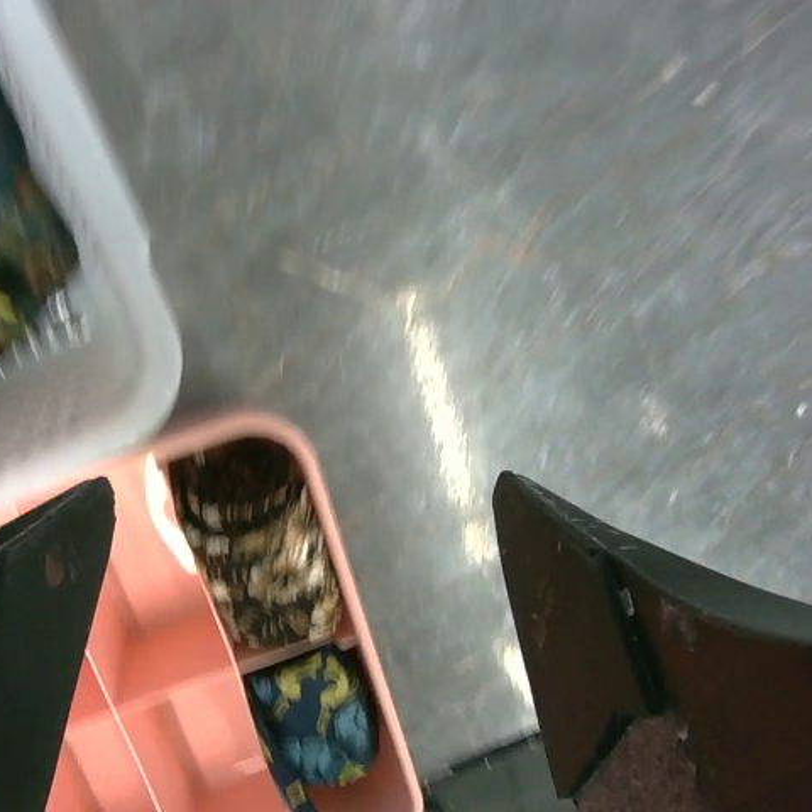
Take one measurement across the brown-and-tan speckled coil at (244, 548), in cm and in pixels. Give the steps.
Real size ≈ 5.6 cm
Opposite edges: (196, 564), (320, 525)
Size in pixels = √((320 - 196)² + (564 - 525)²) = 130 px
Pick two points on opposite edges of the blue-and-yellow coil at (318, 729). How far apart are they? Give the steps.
Real size ≈ 5.6 cm
Opposite edges: (264, 749), (374, 709)
Size in pixels = √((374 - 264)² + (749 - 709)²) = 117 px
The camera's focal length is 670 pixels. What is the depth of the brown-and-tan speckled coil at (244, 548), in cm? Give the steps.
Depth = focal length × real size / size in pixels = 670 × 5.6 / 130 = 28.9 cm
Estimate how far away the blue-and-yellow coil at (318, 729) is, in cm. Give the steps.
Depth = focal length × real size / size in pixels = 670 × 5.6 / 117 = 32.1 cm
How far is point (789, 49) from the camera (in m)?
0.366
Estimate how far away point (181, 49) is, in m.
0.315
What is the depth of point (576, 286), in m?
0.374
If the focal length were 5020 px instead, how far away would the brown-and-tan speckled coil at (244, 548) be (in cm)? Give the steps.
Depth = focal length × real size / size in pixels = 5020 × 5.6 / 130 = 216.2 cm
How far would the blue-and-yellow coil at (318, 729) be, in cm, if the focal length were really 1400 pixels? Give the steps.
Depth = focal length × real size / size in pixels = 1400 × 5.6 / 117 = 67.0 cm
